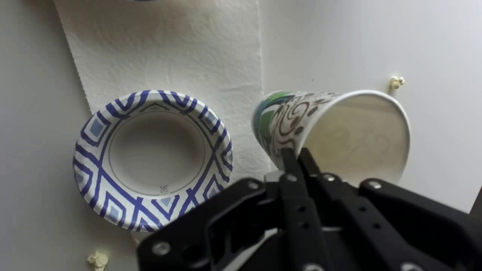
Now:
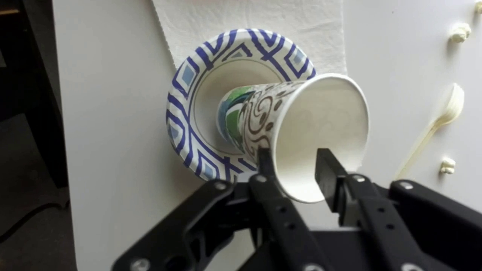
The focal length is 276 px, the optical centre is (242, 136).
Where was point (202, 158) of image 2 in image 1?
[110, 200]
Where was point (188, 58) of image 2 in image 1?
[98, 112]
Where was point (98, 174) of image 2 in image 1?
[3, 206]
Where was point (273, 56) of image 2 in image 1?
[189, 114]
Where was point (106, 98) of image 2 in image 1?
[18, 136]
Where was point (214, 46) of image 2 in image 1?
[124, 104]
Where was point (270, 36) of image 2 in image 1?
[182, 99]
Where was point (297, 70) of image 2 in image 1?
[210, 128]
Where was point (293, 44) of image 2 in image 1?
[205, 107]
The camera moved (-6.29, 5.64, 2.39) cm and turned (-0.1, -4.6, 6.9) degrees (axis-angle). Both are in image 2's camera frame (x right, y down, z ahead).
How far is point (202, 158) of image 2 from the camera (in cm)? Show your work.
Same point in image 1: (110, 200)
Lens distortion: small
Without the rotation = (110, 200) rotated by (0.1, 4.6, -6.9) degrees = (144, 211)
Parallax in x = 144 - 202 = -58 px
Pixels from centre = 144 - 242 = -98 px
Depth = (focal length * move right - pixels from centre * move ahead) / parallax = (276 * (-6.29) - (-98) * 2.39) / (-58) = (-1736.04 - (-234.22)) / (-58) = -1501.82 / (-58) = 25.9 cm
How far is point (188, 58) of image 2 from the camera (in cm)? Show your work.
Same point in image 1: (98, 112)
Lens distortion: small
Without the rotation = (98, 112) rotated by (0.1, 4.6, -6.9) degrees = (123, 128)
Parallax in y = 128 - 58 = 70 px
Pixels from centre = 128 - 136 = -8 px
Depth = (focal length * move down - pixels from centre * move ahead) / parallax = (276 * 5.64 - (-8) * 2.39) / 70 = (1556.64 - (-19.12)) / 70 = 1575.76 / 70 = 22.5 cm
